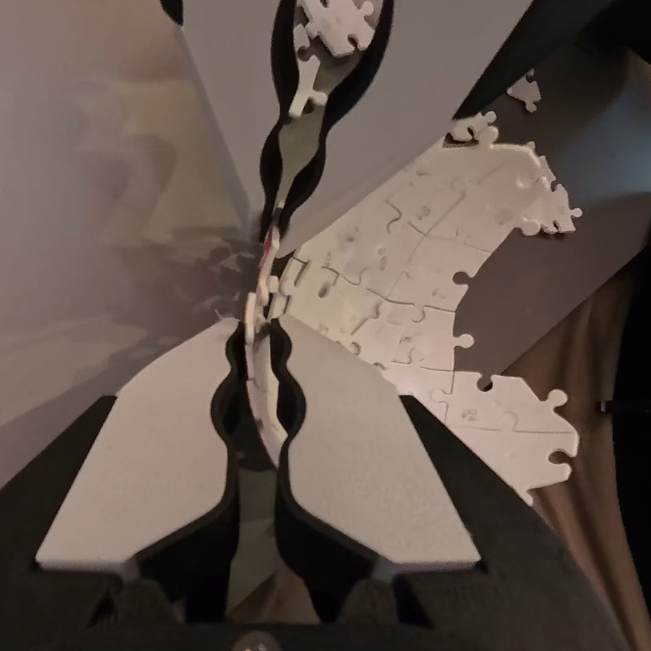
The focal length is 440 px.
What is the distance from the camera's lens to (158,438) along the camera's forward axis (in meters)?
0.078

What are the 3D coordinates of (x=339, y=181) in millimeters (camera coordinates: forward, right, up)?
(109, 2, 34)

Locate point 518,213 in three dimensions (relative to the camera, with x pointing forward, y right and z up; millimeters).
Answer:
(167, 64, 37)

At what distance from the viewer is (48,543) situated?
0.187ft

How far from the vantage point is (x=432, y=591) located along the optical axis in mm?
60

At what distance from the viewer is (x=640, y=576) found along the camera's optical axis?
271mm

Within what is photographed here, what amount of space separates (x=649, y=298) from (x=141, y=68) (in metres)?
0.314

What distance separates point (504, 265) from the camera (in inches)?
9.58

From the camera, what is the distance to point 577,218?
0.943 feet

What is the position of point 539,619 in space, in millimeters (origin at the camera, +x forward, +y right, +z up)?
(59, 27, -38)

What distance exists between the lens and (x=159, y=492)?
67 millimetres

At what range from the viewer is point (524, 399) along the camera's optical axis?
0.171 metres

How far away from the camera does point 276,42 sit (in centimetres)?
9.0
